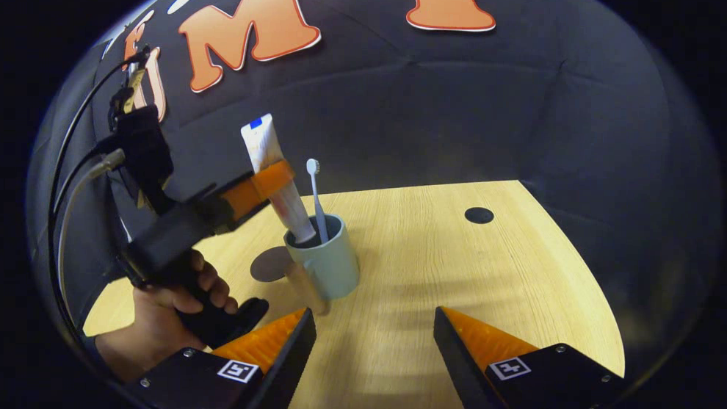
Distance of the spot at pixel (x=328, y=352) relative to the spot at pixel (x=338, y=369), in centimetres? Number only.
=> 2.8
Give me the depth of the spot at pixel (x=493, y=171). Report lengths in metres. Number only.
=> 0.460
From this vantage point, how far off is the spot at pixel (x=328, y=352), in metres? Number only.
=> 0.215
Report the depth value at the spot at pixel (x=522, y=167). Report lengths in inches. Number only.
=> 17.1
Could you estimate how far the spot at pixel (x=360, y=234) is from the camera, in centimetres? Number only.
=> 41.0
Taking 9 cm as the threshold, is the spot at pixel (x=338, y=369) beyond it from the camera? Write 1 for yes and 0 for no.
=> 1
